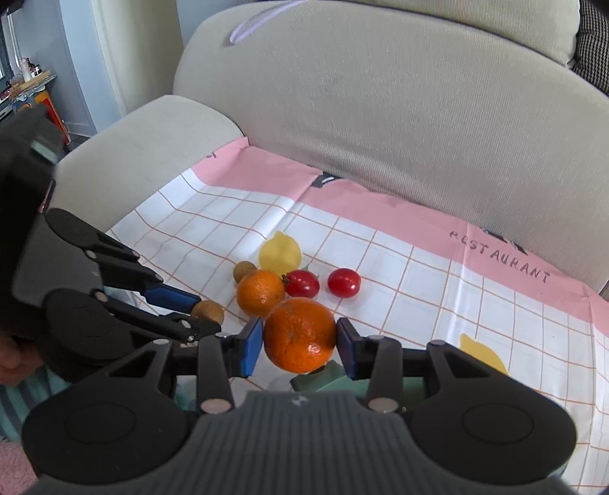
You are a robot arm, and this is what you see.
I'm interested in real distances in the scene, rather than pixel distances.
Give me the direct distance from the spot at (383, 184) to the spot at (452, 35). Answer in a sentence. Answer: Measured point to point, the spot at (383, 184) and the spot at (452, 35) are 26.5 cm apart.
What's the camera's distance to the spot at (330, 179)? Answer in a sentence. Answer: From the viewpoint of this photo, the spot at (330, 179) is 41.2 cm away.
When you look at this picture and think about how far things are from the camera, which would you say is nearer, the spot at (115, 115) or the spot at (448, 479)? Answer in a sentence. Answer: Between the spot at (115, 115) and the spot at (448, 479), the one that comes first in depth is the spot at (448, 479).
how far away is the spot at (115, 115) from the spot at (328, 224)
Answer in a sentence. Answer: The distance separating the spot at (328, 224) and the spot at (115, 115) is roughly 183.1 cm.
If you stretched a string from the spot at (330, 179) straight to the spot at (448, 479), how long would it be? Answer in a sentence. Answer: The 3D distance between the spot at (330, 179) and the spot at (448, 479) comes to 41.0 cm.
From the camera's point of view, which is nearer: the spot at (383, 184) or the spot at (118, 326)? Answer in a sentence. Answer: Between the spot at (383, 184) and the spot at (118, 326), the lens is nearest to the spot at (118, 326).
How far off is the spot at (328, 224) from whoever took this picture? Answer in a sentence. Answer: The range from the camera to the spot at (328, 224) is 34.5 cm.
What is the depth value of the spot at (452, 35)? Answer in a sentence. Answer: The camera sees the spot at (452, 35) at a depth of 27.0 cm.
